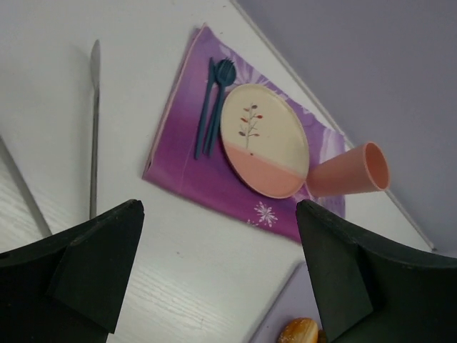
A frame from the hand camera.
[request] camera to the purple placemat near (208,181) distance pls
Report lengths in m.
[reply] 0.393 m
[request] How far is the plate near (264,137) laterally from where the fingertips are in m?
[reply] 0.066 m right
[request] Does aligning the hand with the purple placemat near (208,181) involve moving right? Reply YES or NO.
[reply] NO
[request] How far should I advance the hand so its fingertips are level with the plate near (264,137) in m?
[reply] 0.276 m
